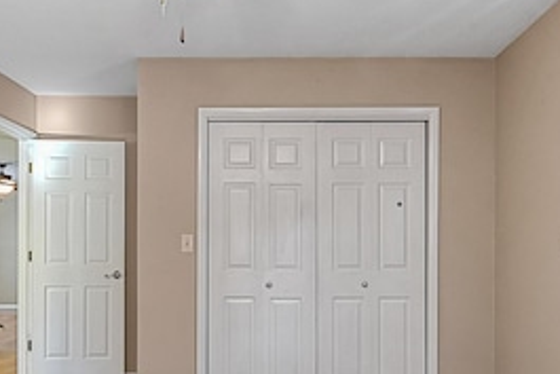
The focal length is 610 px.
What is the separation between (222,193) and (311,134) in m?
0.74

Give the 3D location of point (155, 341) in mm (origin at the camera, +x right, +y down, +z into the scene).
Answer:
(-847, 1059, 4037)

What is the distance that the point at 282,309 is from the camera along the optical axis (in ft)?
13.7

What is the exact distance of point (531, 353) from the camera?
3.43 metres

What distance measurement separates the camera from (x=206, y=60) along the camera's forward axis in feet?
14.0

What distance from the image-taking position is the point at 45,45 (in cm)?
401

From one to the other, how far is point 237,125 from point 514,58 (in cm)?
185

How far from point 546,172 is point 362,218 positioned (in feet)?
4.19

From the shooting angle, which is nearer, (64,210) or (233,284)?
(233,284)

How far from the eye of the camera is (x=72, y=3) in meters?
3.34

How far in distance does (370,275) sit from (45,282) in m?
2.71

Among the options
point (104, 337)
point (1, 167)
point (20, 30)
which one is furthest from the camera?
point (1, 167)

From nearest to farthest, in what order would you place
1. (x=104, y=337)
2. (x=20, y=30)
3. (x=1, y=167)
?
(x=20, y=30) → (x=104, y=337) → (x=1, y=167)

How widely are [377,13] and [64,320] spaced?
136 inches

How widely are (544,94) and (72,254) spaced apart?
12.2 ft

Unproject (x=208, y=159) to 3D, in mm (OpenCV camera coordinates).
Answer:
(-498, -172, 4265)

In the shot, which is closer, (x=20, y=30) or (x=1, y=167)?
(x=20, y=30)

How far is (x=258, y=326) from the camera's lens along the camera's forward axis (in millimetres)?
4147

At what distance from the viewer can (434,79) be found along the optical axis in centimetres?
425

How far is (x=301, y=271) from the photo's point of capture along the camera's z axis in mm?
4184

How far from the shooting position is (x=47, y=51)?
4135 millimetres

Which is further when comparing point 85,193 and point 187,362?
point 85,193

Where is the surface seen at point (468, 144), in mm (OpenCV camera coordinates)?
(1289, -272, 4192)
